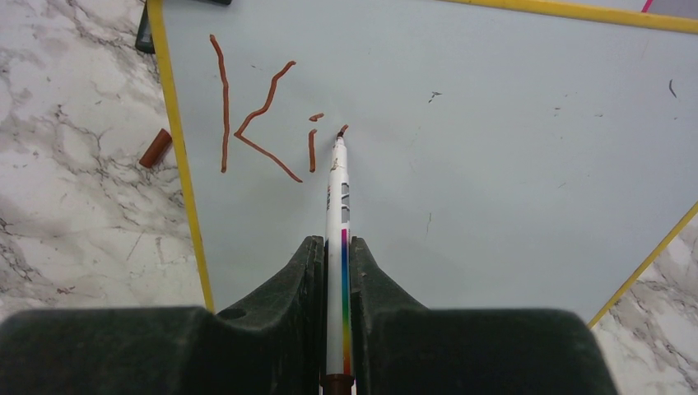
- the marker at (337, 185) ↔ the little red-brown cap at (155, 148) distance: 26.9 cm.
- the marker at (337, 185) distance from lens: 16.4 cm.
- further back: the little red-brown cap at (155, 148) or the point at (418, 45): The little red-brown cap at (155, 148).
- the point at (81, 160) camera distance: 34.9 cm.
